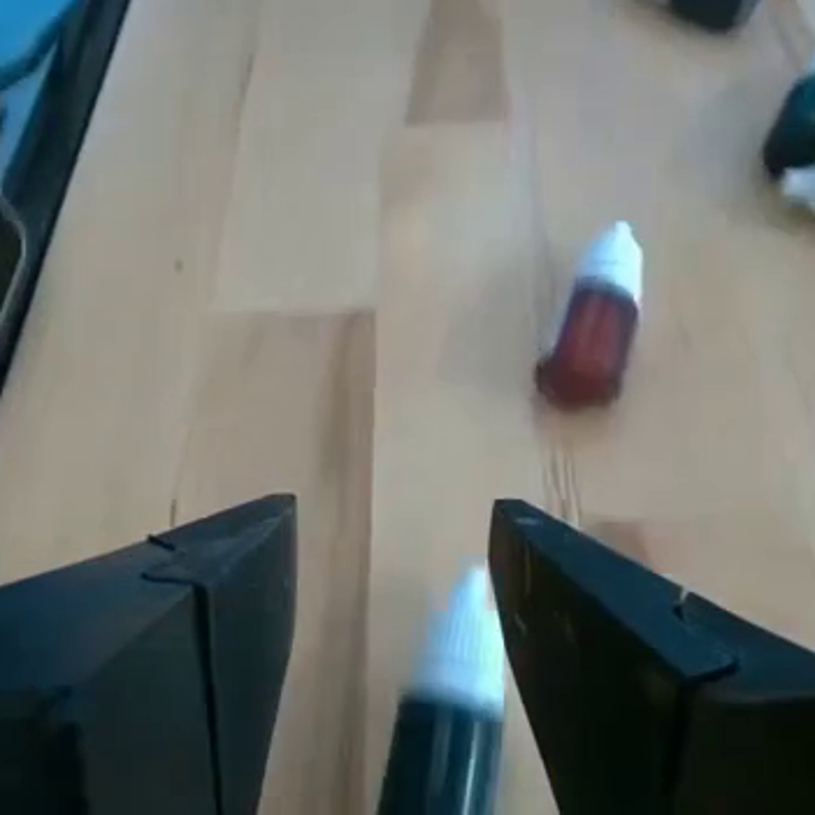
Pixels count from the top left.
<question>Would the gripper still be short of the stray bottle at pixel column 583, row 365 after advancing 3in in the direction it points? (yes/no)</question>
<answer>no</answer>
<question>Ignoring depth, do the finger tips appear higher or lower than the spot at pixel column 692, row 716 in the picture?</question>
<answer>higher</answer>
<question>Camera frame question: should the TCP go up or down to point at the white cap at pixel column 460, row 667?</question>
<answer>down</answer>
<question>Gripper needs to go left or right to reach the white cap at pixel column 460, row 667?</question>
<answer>right</answer>
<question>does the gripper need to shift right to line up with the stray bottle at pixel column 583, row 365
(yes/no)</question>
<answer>yes</answer>
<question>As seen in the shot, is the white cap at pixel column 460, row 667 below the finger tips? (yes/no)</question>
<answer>yes</answer>
